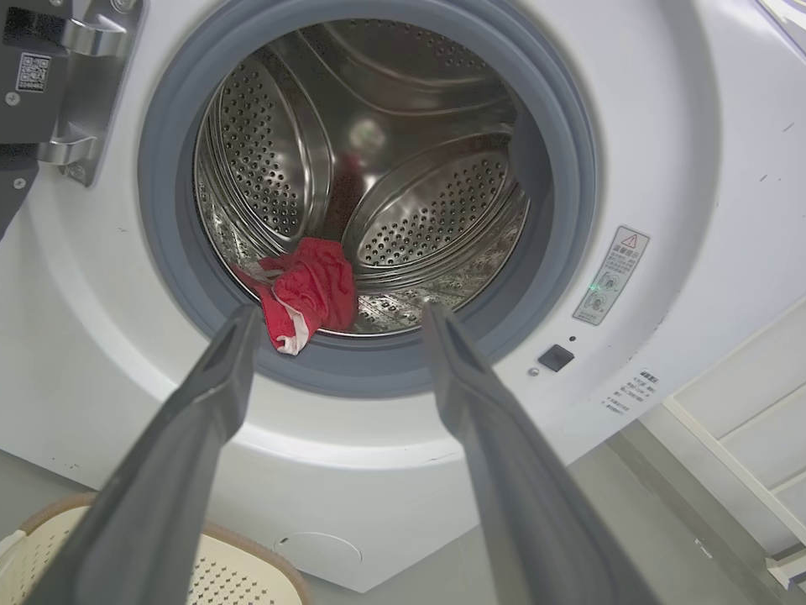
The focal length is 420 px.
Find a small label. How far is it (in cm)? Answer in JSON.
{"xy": [629, 242], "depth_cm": 30.7}
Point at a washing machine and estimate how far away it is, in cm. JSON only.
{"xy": [591, 170], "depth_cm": 28.0}
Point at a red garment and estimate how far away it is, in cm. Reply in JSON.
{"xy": [307, 299], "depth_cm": 50.9}
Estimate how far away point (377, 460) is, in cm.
43.3
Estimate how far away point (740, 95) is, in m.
0.237
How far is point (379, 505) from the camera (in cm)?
46.2
